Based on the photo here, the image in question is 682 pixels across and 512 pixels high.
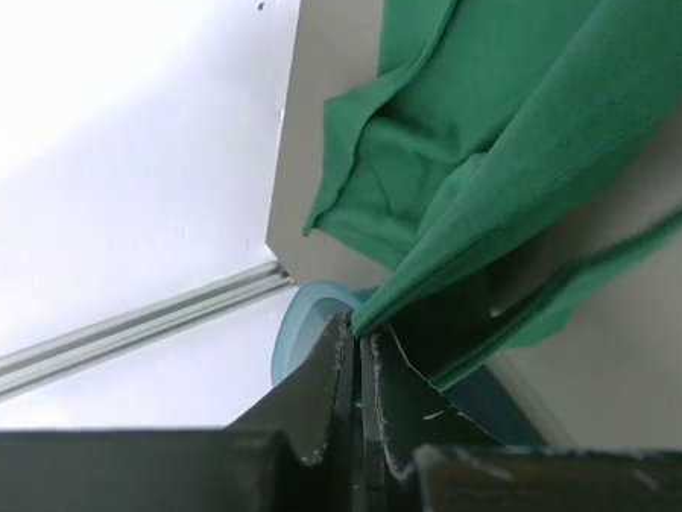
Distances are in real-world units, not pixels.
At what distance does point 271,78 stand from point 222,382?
12.54 inches

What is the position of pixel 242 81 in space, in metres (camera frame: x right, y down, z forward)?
(-0.087, -0.154, 0.522)

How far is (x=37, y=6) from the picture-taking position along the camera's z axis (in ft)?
1.271

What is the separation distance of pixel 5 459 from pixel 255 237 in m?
0.656

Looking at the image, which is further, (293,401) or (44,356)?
(44,356)

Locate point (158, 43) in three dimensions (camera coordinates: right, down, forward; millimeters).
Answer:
(-139, -162, 453)

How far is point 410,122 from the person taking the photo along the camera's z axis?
16.14 inches

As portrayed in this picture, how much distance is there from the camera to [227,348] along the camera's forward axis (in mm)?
665

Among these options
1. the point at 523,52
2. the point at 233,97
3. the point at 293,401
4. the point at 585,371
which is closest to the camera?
the point at 293,401

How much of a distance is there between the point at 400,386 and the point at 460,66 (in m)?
0.312

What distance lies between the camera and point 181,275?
0.655 meters

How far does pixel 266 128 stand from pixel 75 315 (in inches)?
10.59

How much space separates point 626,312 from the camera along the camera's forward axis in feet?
1.079

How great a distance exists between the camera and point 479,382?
434mm

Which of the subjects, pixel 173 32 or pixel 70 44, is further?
pixel 173 32

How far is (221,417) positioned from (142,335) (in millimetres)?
124

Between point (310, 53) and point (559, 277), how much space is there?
292 millimetres

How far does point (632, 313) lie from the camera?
0.326 m

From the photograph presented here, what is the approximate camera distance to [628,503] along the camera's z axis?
3.1cm

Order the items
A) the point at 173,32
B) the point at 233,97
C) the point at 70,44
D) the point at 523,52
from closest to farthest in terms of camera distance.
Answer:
the point at 523,52 < the point at 70,44 < the point at 173,32 < the point at 233,97

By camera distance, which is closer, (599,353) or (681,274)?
(681,274)

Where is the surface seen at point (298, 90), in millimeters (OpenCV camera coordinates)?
(-39, -151, 540)

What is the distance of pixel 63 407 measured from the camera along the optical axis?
585mm
